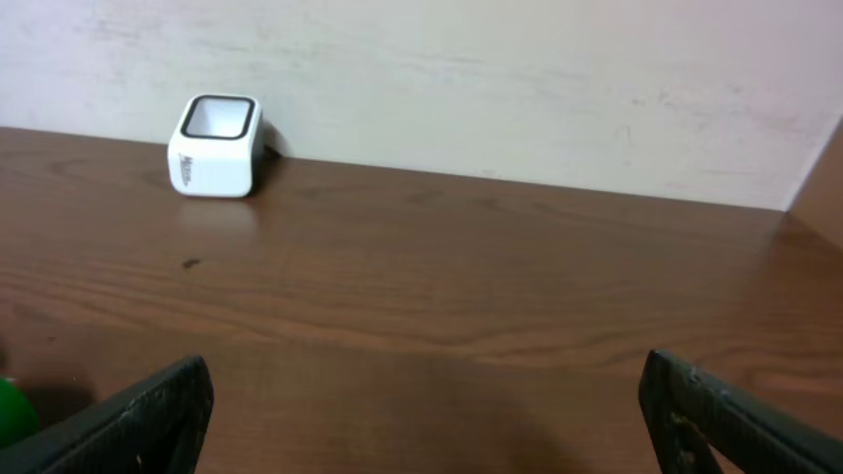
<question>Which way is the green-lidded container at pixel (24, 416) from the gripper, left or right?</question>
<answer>left</answer>
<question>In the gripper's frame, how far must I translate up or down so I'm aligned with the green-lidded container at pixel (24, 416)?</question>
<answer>down by 100 mm</answer>
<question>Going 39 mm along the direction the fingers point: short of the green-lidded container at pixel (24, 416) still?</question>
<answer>yes</answer>
